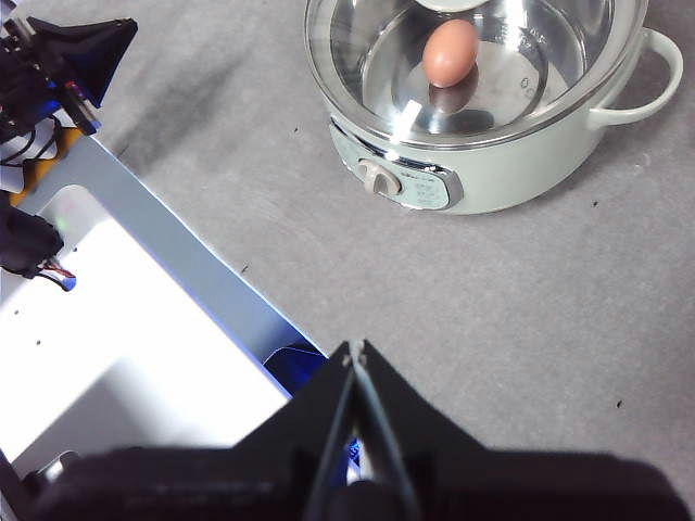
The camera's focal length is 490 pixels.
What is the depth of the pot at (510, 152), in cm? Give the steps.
Real size ≈ 22.4 cm
Edge pixels: (327, 107), (661, 107)
Size in the image = 661 - 327 = 334 px
Depth = focal length * real size / size in the image = 490 * 22.4 / 334 = 32.9 cm
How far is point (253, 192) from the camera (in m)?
0.512
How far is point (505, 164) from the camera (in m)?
0.342
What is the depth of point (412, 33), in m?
0.470
